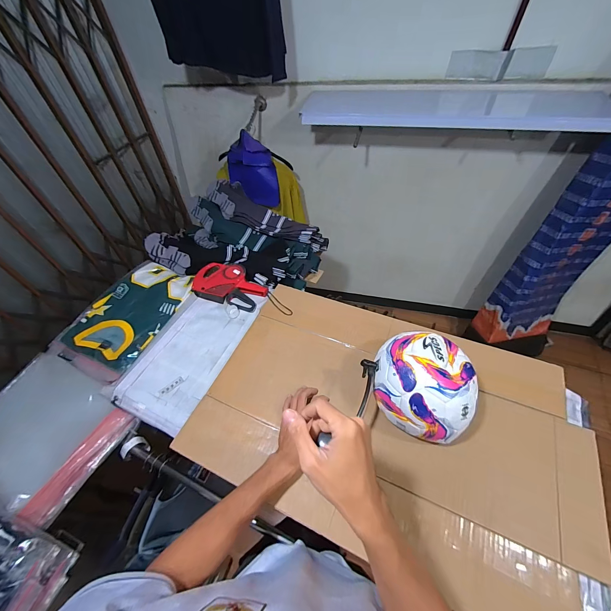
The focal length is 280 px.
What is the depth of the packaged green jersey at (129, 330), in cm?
88.4
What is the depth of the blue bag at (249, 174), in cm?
141.3
